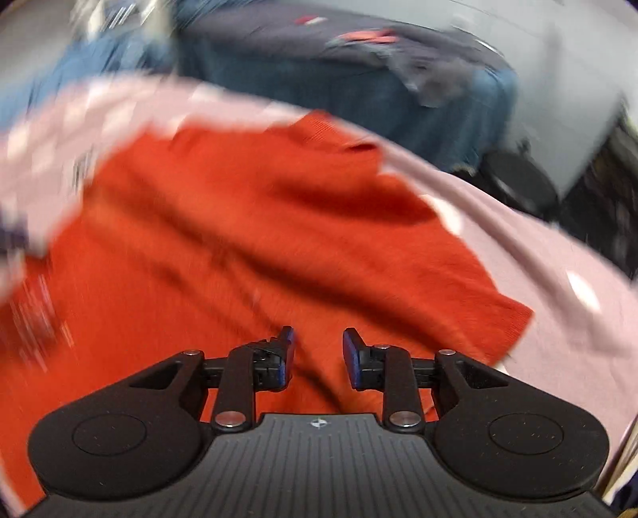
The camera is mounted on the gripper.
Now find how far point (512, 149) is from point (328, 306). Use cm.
around 127.5 cm

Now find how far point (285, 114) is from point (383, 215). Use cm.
around 27.7 cm

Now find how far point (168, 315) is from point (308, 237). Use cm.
around 14.2 cm

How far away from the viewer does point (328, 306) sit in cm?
around 21.4 cm

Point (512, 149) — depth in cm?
around 102.6 cm

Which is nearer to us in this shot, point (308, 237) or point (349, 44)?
point (308, 237)

